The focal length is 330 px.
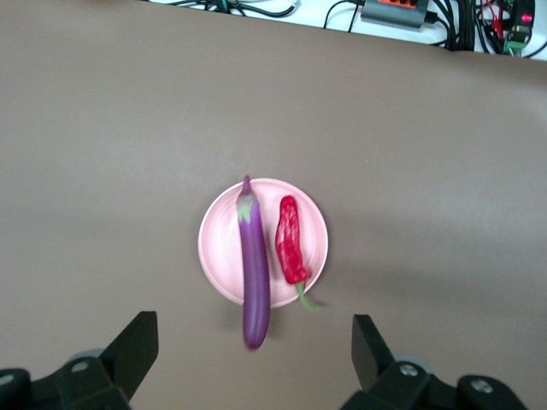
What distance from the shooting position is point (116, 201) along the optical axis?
54.2cm

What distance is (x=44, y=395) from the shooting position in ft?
0.32

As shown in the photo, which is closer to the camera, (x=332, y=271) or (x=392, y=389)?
(x=392, y=389)

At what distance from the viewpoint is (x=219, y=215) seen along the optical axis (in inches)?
20.74

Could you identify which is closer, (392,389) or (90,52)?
(392,389)

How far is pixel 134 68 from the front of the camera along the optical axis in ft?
1.76

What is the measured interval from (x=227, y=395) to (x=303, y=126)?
1.502 feet

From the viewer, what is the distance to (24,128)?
1.785 feet

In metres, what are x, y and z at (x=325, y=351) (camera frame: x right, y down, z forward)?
(0.079, 0.232, 0.535)

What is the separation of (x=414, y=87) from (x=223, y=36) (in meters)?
0.32

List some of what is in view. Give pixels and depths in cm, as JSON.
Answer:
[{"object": "eggplant", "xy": [254, 266], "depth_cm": 48.0}]

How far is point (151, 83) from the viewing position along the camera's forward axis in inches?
21.08

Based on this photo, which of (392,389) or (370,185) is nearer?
(392,389)

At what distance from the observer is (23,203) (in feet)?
1.80

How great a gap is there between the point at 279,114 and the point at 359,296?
319 mm

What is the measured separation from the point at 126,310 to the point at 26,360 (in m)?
0.20

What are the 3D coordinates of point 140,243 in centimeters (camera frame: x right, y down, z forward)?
(-22.3, 5.8, 54.3)

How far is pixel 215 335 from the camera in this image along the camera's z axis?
54.3cm
